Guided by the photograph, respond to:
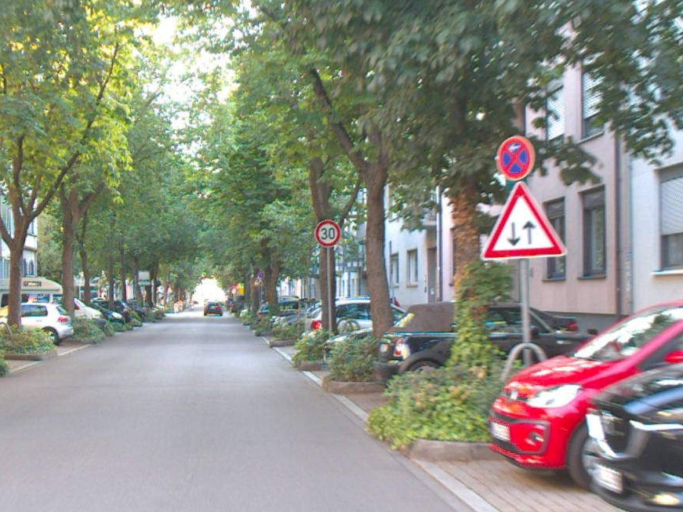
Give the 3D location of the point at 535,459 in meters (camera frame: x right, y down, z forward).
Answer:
(1.54, 1.55, 10.21)

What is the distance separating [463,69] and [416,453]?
3.63 meters

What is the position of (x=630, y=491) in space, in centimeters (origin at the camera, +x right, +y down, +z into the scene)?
(177, 138, 792)

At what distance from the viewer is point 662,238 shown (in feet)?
82.6

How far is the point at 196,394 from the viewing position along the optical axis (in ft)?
66.1

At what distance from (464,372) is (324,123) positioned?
12.2 meters

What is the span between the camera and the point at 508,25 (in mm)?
12213

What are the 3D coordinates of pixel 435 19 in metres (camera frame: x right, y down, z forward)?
(0.99, -2.38, 13.56)

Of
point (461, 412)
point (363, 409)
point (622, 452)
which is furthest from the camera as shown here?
point (363, 409)

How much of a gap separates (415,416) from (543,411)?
2698mm

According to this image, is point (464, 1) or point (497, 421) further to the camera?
point (464, 1)

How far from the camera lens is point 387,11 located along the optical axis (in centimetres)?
1345

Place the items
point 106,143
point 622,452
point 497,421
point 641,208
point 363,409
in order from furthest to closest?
point 106,143 → point 641,208 → point 363,409 → point 497,421 → point 622,452

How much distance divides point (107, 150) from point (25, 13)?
21.8 m

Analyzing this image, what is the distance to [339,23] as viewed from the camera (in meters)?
13.3

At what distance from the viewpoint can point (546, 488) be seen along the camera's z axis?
33.7 ft

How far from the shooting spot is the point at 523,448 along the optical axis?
34.0ft

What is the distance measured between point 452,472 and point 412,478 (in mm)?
572

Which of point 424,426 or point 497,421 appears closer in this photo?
point 497,421

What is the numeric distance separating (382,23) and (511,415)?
17.6 ft

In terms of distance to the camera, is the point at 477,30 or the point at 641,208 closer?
the point at 477,30

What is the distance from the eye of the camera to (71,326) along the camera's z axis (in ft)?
150

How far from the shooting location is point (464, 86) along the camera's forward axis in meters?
13.5
